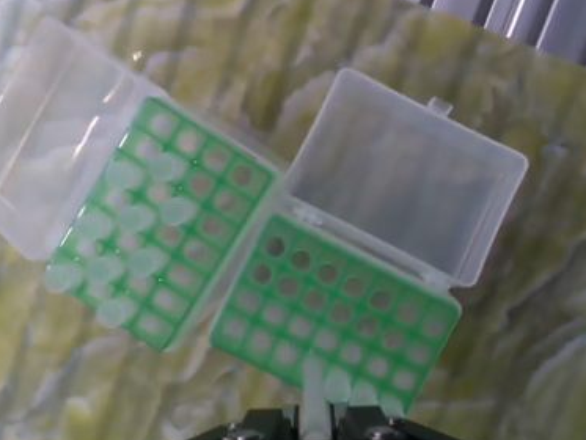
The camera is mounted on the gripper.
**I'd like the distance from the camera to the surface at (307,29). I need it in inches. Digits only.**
20.1

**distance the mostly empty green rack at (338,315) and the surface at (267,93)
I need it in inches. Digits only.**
7.7

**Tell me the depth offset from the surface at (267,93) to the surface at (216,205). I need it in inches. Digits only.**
-4.9

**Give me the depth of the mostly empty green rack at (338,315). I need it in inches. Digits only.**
15.7

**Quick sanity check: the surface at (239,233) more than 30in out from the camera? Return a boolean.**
false

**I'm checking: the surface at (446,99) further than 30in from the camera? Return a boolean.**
false

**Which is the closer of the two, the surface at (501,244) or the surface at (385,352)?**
surface at (385,352)

